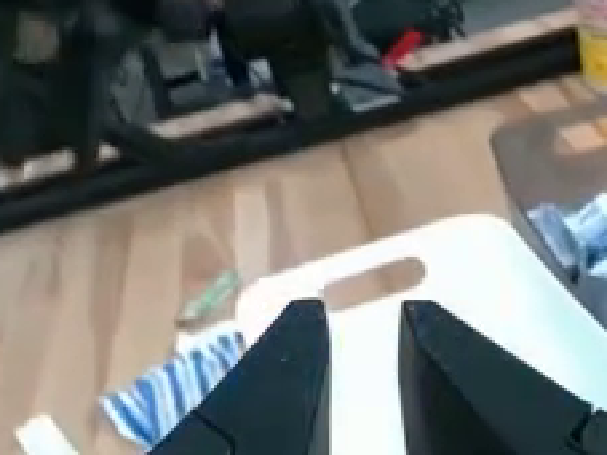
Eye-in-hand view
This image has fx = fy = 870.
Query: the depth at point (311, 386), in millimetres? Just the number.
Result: 82
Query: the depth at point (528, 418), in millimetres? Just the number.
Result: 76
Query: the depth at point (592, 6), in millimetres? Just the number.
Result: 682
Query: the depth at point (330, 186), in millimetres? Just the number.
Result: 708
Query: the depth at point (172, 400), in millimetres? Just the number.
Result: 498
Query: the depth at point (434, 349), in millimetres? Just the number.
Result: 92
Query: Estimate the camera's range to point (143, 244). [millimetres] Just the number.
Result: 702
